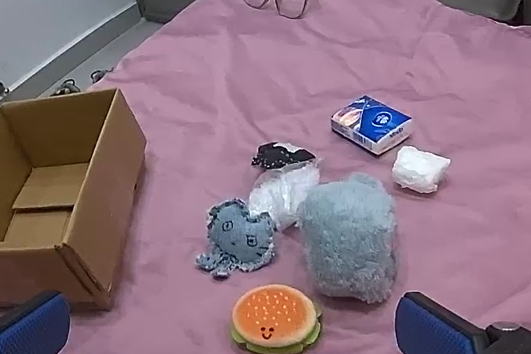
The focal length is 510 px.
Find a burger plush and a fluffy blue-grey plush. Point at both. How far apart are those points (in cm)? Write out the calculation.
Burger plush: at (274, 320), depth ≈ 34.6 cm
Fluffy blue-grey plush: at (346, 218), depth ≈ 33.9 cm
Offset across the image ≈ 8.6 cm
Depth offset = 34.6 − 33.9 = 0.7 cm
Total distance = √(offset across the image² + depth offset²) = √(8.6² + 0.7²) = 8.6 cm
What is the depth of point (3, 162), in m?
0.525
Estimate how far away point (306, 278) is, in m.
0.398
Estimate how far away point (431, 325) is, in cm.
10.9
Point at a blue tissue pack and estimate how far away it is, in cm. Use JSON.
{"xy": [369, 123], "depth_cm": 49.1}
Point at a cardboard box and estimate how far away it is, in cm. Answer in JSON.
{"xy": [35, 212], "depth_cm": 52.8}
